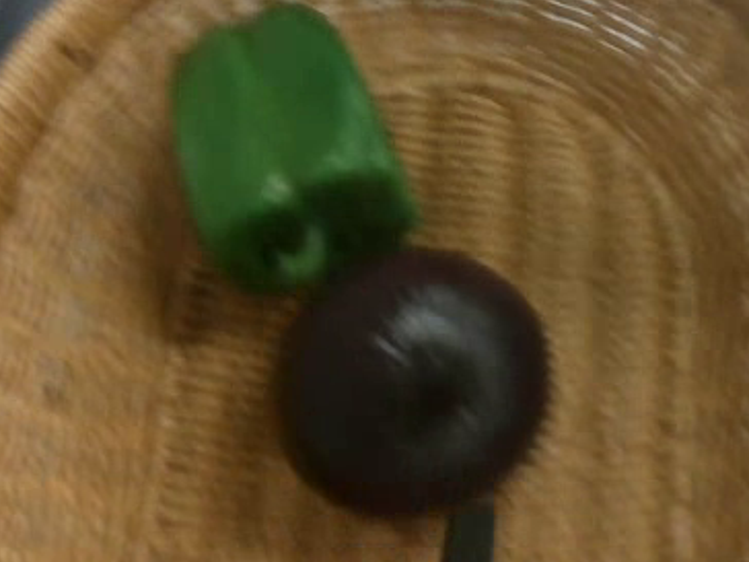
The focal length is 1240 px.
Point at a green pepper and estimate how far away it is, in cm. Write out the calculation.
Pixel: (297, 188)
Endpoints: (186, 189), (375, 109)
Apparent span = √((375 - 186)² + (189 - 109)²) = 205 px
Real span ≈ 5.9 cm
Distance from the camera = focal length × real span / apparent span = 1240 × 5.9 / 205 = 35.7 cm
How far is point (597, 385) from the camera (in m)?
0.40
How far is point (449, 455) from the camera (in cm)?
33.3
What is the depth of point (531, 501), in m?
0.39
